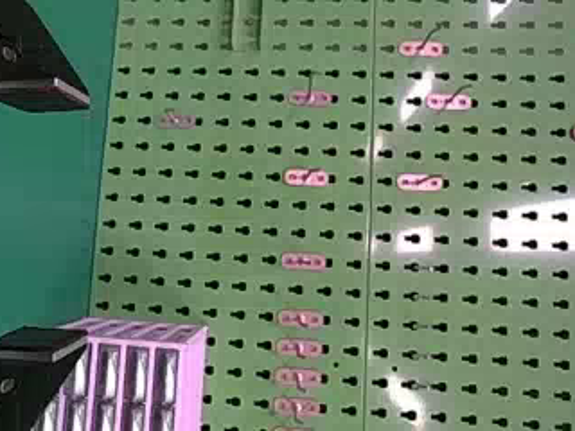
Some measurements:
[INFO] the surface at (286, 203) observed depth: 70.2 cm
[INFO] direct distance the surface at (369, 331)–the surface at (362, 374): 7.4 cm
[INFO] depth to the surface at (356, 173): 70.8 cm
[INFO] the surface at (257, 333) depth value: 67.9 cm
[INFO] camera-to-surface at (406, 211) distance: 73.3 cm
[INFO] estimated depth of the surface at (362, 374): 67.2 cm
